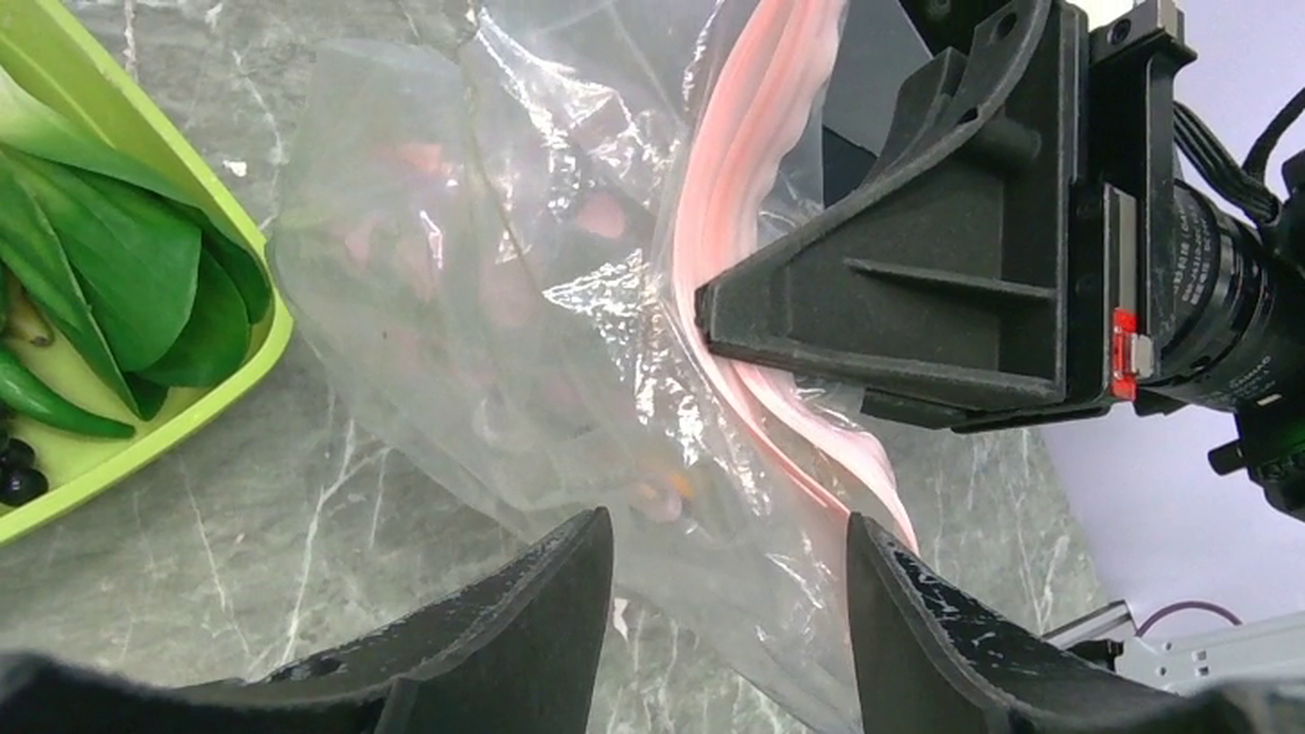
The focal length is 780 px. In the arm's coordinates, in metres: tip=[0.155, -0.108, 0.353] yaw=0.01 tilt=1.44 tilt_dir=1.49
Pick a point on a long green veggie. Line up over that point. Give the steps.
Long green veggie: at (40, 403)
Where the gripper would land: (723, 530)
Gap right in the picture ≈ -0.165 m
Gap up in the picture ≈ 0.124 m
Picture right, in the arm's axes = (cos(yaw), sin(yaw)) = (cos(0.01), sin(0.01)) = (1.000, 0.010)
Picture up, in the arm's axes = (-sin(yaw), cos(yaw)) = (-0.010, 1.000)
Move = gap right · picture right + gap up · picture up = -0.165 · (1.000, 0.010) + 0.124 · (-0.010, 1.000) = (-0.166, 0.122) m
Target = tip + move = (0.155, -0.108) + (-0.166, 0.122) = (-0.011, 0.014) m
Length of the move = √((-0.166)² + 0.122²) = 0.206 m
Lined up before moving (within 0.02 m)? 0.206 ≥ 0.02, so no
